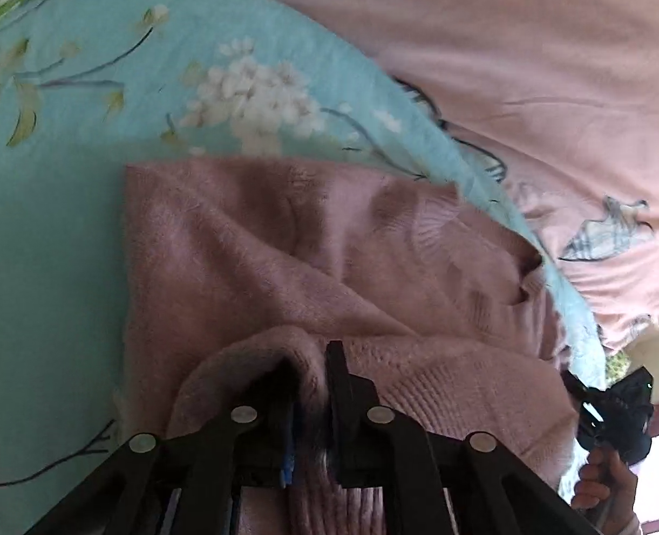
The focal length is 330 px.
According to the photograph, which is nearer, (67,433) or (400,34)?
(67,433)

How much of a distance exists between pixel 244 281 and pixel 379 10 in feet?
0.662

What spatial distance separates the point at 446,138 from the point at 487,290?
0.447ft

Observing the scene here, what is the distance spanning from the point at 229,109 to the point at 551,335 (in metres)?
0.395

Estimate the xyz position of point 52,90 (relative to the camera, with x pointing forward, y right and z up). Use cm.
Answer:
(9.4, -12.3, 8.0)

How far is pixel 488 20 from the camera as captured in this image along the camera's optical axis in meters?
0.164

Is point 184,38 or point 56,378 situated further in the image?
point 184,38

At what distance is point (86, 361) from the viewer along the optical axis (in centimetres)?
9.7

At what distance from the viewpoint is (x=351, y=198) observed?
17.1 cm

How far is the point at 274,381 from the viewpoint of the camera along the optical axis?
0.306 ft

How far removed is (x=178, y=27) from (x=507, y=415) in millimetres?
289

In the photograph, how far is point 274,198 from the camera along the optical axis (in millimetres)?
144

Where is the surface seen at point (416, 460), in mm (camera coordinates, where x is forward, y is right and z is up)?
(61, 19, -41)

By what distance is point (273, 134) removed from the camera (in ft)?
0.530

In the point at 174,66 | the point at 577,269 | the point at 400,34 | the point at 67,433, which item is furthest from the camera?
the point at 577,269

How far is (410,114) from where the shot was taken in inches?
9.44

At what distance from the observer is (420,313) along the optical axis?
0.191 metres

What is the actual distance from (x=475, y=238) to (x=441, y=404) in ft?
0.548

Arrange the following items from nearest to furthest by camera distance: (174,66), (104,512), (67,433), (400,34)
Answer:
1. (104,512)
2. (67,433)
3. (174,66)
4. (400,34)

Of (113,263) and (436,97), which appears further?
(436,97)

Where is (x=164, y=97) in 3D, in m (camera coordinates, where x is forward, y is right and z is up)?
(0.127, -0.076, 0.080)

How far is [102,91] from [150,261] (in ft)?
0.288

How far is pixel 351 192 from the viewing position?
6.71 inches
